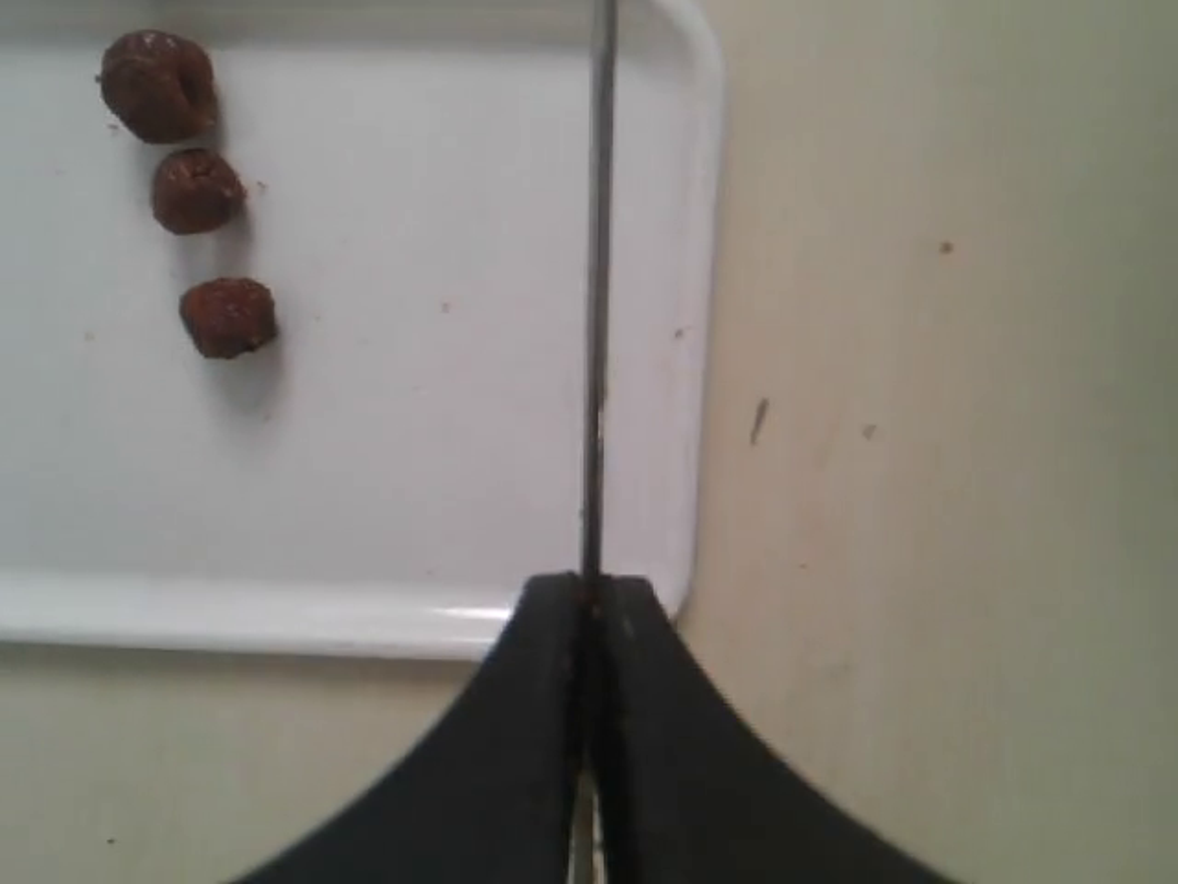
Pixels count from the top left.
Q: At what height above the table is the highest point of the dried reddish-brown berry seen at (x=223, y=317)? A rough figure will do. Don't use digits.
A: Two centimetres.
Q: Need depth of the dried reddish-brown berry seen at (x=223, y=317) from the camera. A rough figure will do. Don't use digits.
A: Twenty-five centimetres.
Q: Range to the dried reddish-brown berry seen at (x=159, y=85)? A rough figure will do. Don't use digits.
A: Twenty-four centimetres.
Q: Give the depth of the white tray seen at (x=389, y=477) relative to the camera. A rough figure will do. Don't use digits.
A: Twenty-seven centimetres.
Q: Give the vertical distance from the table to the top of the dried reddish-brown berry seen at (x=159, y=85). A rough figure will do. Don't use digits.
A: Two centimetres.
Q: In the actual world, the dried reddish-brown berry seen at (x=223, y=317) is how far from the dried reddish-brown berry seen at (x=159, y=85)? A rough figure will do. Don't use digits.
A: Six centimetres.
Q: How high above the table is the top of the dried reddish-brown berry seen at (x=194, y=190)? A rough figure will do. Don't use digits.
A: Two centimetres.
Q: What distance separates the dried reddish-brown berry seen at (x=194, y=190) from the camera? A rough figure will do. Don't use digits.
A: Twenty-five centimetres.
